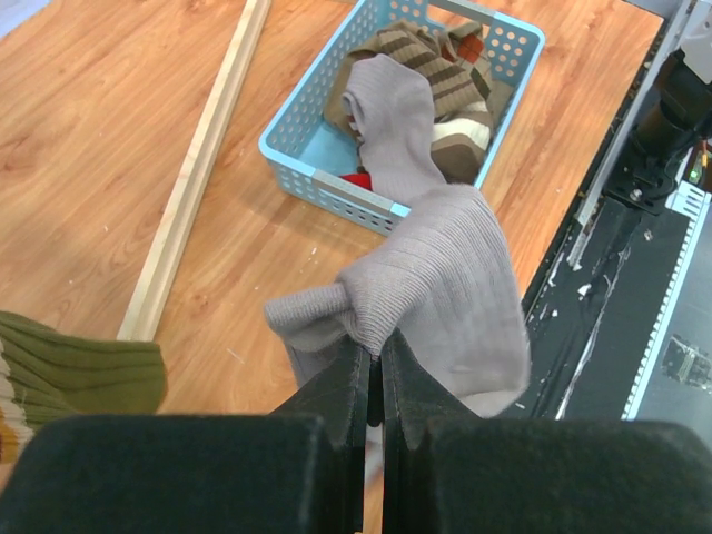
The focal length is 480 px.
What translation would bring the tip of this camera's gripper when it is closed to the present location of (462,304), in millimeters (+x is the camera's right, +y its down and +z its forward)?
(26, -8, 3)

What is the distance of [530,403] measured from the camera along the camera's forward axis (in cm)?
44.7

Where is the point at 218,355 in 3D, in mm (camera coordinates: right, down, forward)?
(-130, 84, 462)

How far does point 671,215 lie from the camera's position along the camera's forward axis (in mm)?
533

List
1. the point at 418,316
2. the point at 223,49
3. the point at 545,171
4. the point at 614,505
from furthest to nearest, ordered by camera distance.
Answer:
the point at 223,49
the point at 545,171
the point at 418,316
the point at 614,505

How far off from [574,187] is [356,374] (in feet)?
1.736

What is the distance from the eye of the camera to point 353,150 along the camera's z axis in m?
0.555

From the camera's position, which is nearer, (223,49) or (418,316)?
(418,316)

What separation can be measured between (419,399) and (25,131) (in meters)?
0.638

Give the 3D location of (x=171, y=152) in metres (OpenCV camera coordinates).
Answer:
(-0.208, -0.129, 0.556)

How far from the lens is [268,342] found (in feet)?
1.536

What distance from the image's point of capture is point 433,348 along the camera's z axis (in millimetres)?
154

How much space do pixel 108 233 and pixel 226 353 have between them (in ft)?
0.607

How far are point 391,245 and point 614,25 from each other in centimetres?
72.4

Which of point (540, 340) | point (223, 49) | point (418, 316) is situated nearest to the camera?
point (418, 316)

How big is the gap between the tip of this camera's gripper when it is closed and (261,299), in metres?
0.351

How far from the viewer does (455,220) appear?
5.77 inches

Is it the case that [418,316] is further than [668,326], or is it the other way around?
[668,326]

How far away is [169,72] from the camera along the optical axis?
603 millimetres

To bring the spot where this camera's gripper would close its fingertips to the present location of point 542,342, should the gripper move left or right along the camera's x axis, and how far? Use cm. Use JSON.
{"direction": "right", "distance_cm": 18.0}

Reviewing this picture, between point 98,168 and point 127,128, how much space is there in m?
0.060

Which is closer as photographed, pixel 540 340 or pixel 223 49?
pixel 540 340

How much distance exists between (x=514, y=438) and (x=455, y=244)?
11.6 cm

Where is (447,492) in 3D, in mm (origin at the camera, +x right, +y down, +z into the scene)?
(6, 15, 31)

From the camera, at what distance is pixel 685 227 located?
52.5 centimetres

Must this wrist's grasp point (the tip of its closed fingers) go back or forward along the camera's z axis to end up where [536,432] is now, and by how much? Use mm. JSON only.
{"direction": "back", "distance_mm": 116}

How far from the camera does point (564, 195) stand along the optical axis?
544 mm
